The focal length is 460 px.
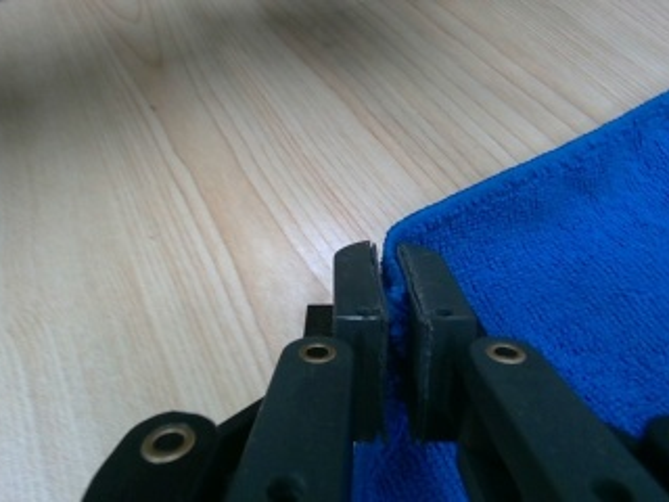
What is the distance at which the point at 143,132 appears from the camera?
18.4 centimetres

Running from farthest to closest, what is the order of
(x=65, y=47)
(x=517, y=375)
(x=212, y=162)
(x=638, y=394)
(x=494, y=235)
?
(x=65, y=47), (x=212, y=162), (x=494, y=235), (x=638, y=394), (x=517, y=375)

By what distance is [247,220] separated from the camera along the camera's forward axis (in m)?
0.16

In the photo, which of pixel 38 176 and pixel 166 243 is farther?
pixel 38 176

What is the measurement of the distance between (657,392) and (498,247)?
0.05 meters

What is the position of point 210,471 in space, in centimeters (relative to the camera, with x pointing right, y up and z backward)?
(-1.5, -2.6, -5.3)

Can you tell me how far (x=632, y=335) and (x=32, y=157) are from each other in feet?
0.70

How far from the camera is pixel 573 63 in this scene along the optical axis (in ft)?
0.62

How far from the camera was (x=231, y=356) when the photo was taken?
132 mm

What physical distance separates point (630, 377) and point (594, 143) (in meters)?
0.09

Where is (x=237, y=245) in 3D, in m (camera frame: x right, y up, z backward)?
(-0.032, 0.002, -0.152)

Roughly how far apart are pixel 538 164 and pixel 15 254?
18.0cm

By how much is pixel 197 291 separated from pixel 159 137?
7.5 centimetres

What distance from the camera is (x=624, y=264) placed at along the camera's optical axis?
0.12 meters

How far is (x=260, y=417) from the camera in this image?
0.06 m

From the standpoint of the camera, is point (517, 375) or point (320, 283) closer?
point (517, 375)

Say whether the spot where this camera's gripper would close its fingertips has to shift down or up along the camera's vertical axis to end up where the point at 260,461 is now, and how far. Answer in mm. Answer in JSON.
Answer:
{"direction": "down", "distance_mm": 17}

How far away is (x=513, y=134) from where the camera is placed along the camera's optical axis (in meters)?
0.17

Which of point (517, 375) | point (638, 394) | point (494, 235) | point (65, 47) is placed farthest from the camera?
point (65, 47)

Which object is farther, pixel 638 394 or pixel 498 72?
pixel 498 72

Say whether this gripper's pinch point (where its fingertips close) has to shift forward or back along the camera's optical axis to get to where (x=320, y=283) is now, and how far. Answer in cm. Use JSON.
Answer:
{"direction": "forward", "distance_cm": 3.0}

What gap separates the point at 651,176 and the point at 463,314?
0.12 meters

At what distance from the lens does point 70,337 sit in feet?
0.45

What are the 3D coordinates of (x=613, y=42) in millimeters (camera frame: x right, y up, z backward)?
(123, 91, -195)

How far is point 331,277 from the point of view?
14.3 cm

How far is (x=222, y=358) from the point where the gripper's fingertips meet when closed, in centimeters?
5.3

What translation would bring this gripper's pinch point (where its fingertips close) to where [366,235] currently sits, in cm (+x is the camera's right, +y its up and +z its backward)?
(0.0, 1.2, -3.8)
